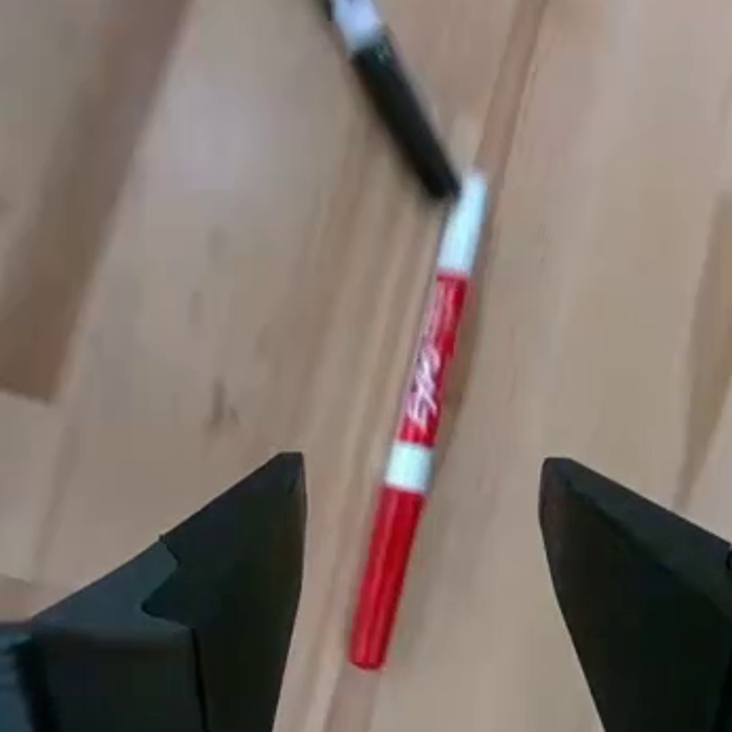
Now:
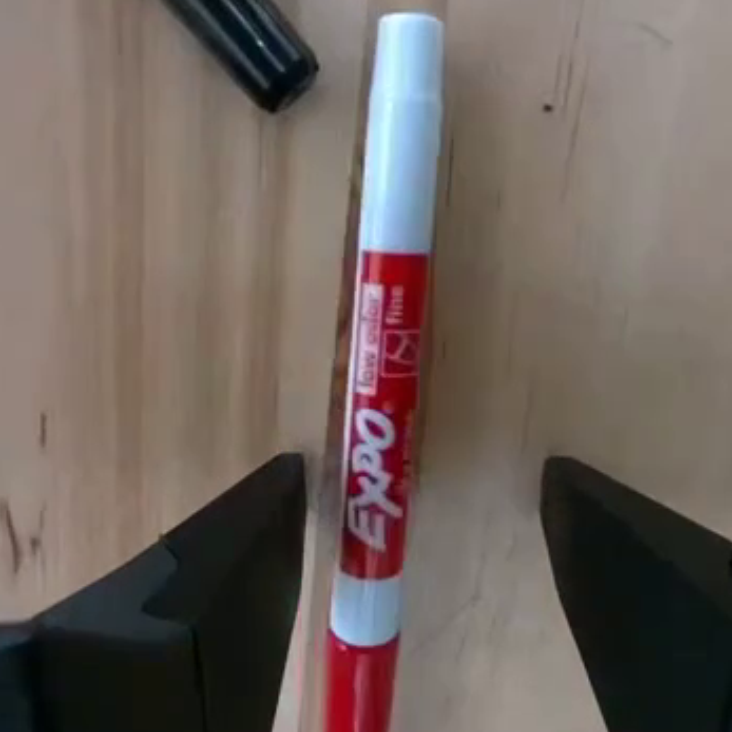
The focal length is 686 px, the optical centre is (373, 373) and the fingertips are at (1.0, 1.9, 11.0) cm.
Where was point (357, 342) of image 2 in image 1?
[429, 309]
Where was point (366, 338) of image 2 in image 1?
[432, 307]
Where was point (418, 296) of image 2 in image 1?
[462, 295]
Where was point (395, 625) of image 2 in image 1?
[427, 485]
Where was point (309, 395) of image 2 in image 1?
[413, 336]
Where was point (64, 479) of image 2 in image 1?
[264, 374]
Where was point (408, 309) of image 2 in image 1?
[456, 299]
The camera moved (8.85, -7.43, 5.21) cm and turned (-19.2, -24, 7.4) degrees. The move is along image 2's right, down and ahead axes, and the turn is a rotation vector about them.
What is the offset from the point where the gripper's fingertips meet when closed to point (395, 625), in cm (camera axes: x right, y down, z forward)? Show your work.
Match in image 1: (427, 485)
Lens distortion: small
With the camera's turn undone = (427, 485) rotated by (19.2, 24, -7.4) degrees = (749, 219)
Shift in y = 219 − 625 = -406 px
Pixels from centre = 219 − 373 = -154 px
Depth = (focal length × move down − pixels from centre × move ahead) ÷ shift = (686 × (-7.43) − (-154) × 5.21) ÷ (-406) = (-5096.98 − (-802.34)) ÷ (-406) = -4294.64 ÷ (-406) = 10.6 cm
Right of the camera = (x − centre x) × depth ÷ focal length = (395 − 373) × 10.6 ÷ 686 = 0.3 cm
Down from the camera = (y − centre y) × depth ÷ focal length = (625 − 373) × 10.6 ÷ 686 = 3.9 cm
Offset = (right, down, depth) − fingertips = (0.3, 3.9, 10.6) − (1.0, 1.9, 11.0) = (-0.7, 2.0, -0.4) cm
Between the fingers? maybe
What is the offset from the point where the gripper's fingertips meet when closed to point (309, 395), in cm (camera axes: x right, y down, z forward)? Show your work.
Match in image 1: (413, 336)
Lens distortion: small
With the camera's turn undone = (413, 336) rotated by (19.2, 24, -7.4) degrees = (724, 39)
Shift in x = 724 − 309 = 415 px
Pixels from centre = 724 − 373 = 351 px
Depth = (focal length × move right − pixels from centre × move ahead) ÷ shift = (686 × 8.85 − 351 × 5.21) ÷ 415 = (6071.1 − 1828.71) ÷ 415 = 4242.39 ÷ 415 = 10.2 cm
Right of the camera = (x − centre x) × depth ÷ focal length = (309 − 373) × 10.2 ÷ 686 = -1.0 cm
Down from the camera = (y − centre y) × depth ÷ focal length = (395 − 373) × 10.2 ÷ 686 = 0.3 cm
Offset = (right, down, depth) − fingertips = (-1.0, 0.3, 10.2) − (1.0, 1.9, 11.0) = (-2.0, -1.6, -0.8) cm
Between the fingers? maybe
